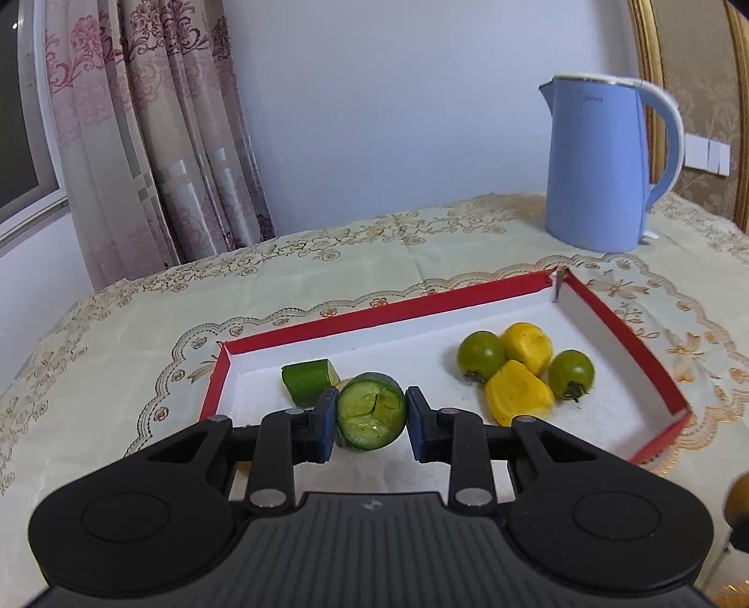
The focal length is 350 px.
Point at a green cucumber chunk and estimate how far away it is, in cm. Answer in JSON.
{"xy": [306, 381], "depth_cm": 23.6}
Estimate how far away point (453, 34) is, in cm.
80.8
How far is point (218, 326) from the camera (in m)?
0.374
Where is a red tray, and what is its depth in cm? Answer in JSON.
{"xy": [622, 327], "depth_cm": 21.8}
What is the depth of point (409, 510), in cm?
5.7
